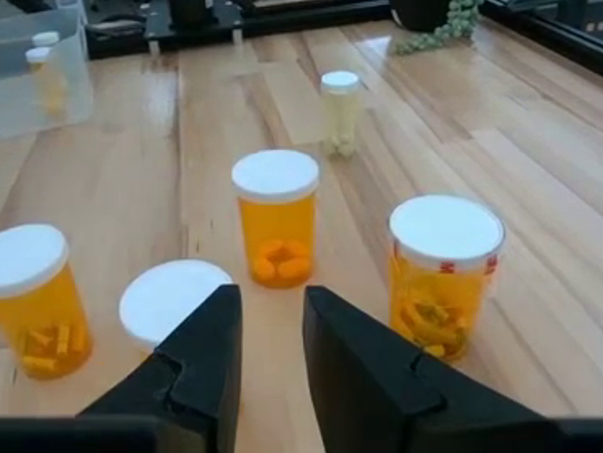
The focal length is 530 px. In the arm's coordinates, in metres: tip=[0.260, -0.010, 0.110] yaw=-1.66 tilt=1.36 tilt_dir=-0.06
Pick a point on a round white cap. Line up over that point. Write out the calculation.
Round white cap: pixel (175, 285)
Where the gripper would land: below the image
Error right in the image: about -0.037 m
Error up in the image: about 0.076 m
Image right, in the arm's axes = (cos(yaw), sin(yaw)) = (cos(-1.66), sin(-1.66)) = (-0.089, -0.996)
Image up, in the arm's axes = (-sin(yaw), cos(yaw)) = (0.996, -0.089)
Move = error right * image right + error up * image up = -0.037 * (-0.089, -0.996) + 0.076 * (0.996, -0.089) = (0.079, 0.030) m
New position = tip + move = (0.260, -0.010) + (0.079, 0.030) = (0.339, 0.020) m
Distance to move = sqrt(0.079^2 + 0.030^2) = 0.085 m
Already lined up (within 0.02 m)? 0.085 >= 0.02, so no
